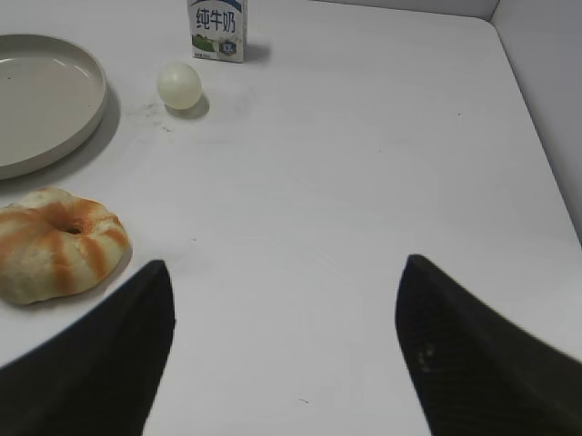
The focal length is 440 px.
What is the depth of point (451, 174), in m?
0.45
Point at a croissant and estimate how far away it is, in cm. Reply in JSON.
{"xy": [55, 242], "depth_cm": 33.3}
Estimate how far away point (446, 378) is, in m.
0.09
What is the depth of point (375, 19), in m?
0.63
